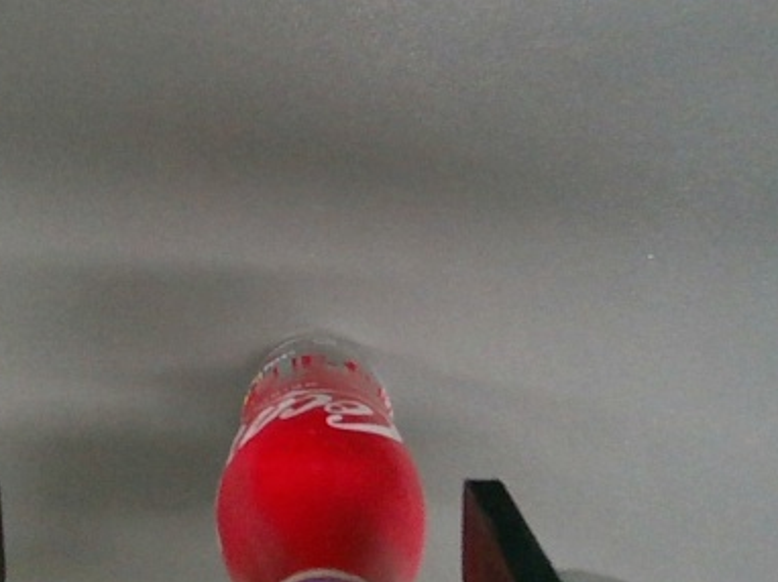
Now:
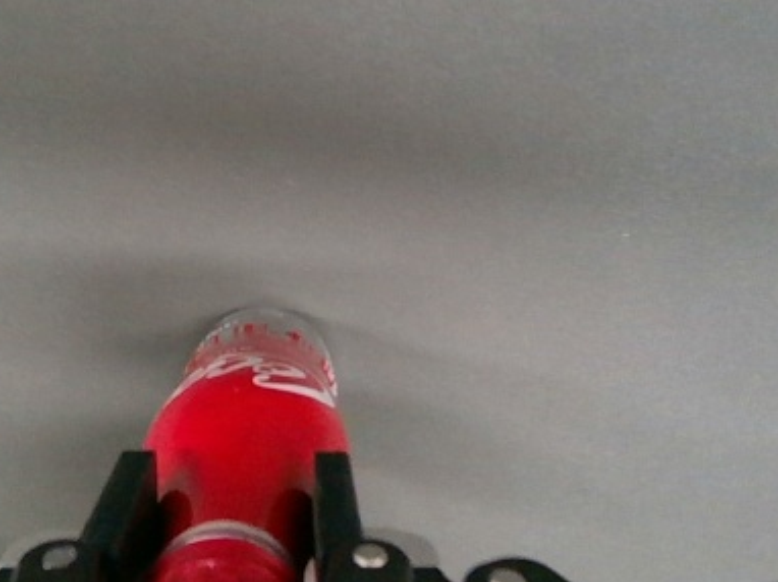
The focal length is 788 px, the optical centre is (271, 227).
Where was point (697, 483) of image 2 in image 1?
[724, 500]
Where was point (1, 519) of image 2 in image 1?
[31, 547]
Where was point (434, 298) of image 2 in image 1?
[462, 320]
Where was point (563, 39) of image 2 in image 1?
[586, 64]
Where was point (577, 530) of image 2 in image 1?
[606, 549]
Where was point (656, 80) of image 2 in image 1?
[679, 103]
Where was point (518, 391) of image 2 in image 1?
[546, 412]
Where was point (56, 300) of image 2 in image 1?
[85, 327]
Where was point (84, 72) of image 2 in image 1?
[112, 100]
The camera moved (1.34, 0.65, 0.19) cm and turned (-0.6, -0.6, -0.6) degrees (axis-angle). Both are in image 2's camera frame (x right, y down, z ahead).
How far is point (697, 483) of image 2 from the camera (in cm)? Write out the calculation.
In image 1: (724, 500)
Lens distortion: small
Without the rotation = (724, 500) rotated by (0.6, 0.6, 0.6) degrees = (731, 497)
Shift in x = 731 − 697 = 34 px
Pixels from centre = 731 − 271 = 460 px
Depth = (focal length × move right − pixels from centre × move ahead) / shift = (788 × 1.34 − 460 × 0.19) / 34 = (1055.92 − 87.4) / 34 = 968.52 / 34 = 28.5 cm
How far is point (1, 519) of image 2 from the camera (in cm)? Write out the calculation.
In image 1: (31, 547)
Lens distortion: small
Without the rotation = (31, 547) rotated by (0.6, 0.6, 0.6) degrees = (38, 534)
Shift in x = 38 − 1 = 37 px
Pixels from centre = 38 − 271 = -233 px
Depth = (focal length × move right − pixels from centre × move ahead) / shift = (788 × 1.34 − (-233) × 0.19) / 37 = (1055.92 − (-44.27)) / 37 = 1100.19 / 37 = 29.7 cm
